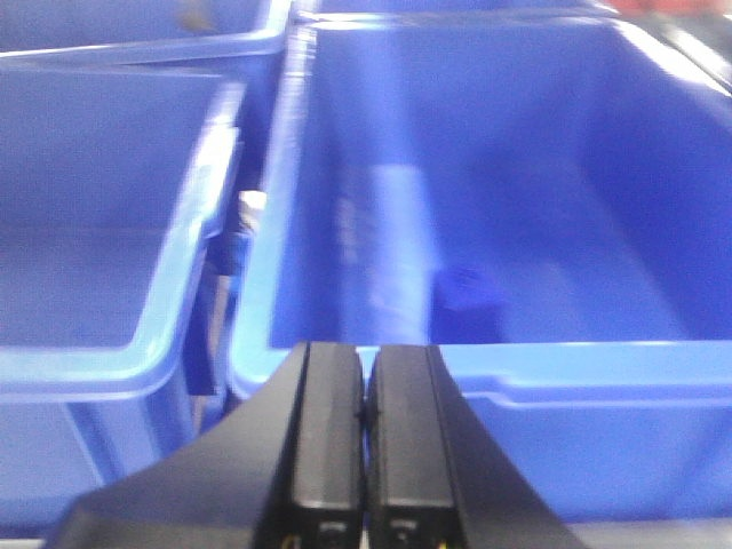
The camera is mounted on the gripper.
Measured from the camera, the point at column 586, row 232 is 58 centimeters away.
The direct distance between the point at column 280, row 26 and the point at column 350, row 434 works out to 51 centimeters.
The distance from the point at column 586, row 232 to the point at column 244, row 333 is 44 centimeters.
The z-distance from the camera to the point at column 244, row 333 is 26 centimeters.
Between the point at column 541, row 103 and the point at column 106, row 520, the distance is 67 centimeters.
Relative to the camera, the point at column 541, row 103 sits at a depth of 65 centimeters.
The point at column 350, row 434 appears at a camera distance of 9 centimeters.
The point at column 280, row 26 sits 54 centimeters from the camera.
